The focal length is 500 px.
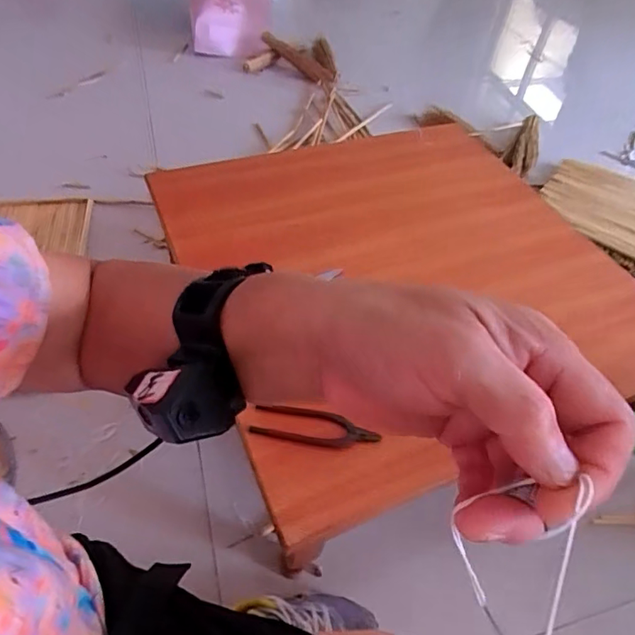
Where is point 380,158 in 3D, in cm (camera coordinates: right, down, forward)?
(13.0, -32.8, 103.0)

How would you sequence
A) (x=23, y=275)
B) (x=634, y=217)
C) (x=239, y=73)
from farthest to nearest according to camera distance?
(x=239, y=73) → (x=634, y=217) → (x=23, y=275)

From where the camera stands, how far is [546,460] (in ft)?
0.512

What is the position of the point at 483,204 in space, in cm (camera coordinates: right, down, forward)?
(32.6, -22.4, 98.7)

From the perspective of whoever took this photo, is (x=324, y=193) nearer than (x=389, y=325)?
No

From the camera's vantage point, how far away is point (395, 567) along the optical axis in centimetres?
69.6

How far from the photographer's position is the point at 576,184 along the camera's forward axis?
1359 mm

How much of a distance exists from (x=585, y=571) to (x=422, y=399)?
0.765 m

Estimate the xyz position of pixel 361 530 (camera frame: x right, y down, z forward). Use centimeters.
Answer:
(6.3, 30.6, 71.8)

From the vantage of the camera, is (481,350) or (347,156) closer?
(481,350)

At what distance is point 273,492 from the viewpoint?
563mm

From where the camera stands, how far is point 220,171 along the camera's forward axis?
102.3cm

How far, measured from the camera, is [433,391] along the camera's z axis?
16.4cm

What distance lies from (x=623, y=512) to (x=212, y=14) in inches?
79.37

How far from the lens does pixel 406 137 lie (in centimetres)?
115.1

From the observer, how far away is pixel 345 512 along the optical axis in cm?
55.0

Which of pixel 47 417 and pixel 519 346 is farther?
pixel 47 417

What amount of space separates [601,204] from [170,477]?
4.031 ft

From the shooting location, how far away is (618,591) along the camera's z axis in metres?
0.741

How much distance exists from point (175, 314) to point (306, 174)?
812 millimetres

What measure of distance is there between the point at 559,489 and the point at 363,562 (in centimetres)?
62.3

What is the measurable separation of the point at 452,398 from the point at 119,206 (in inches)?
51.41

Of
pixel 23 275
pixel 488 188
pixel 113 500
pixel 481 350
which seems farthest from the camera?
pixel 488 188
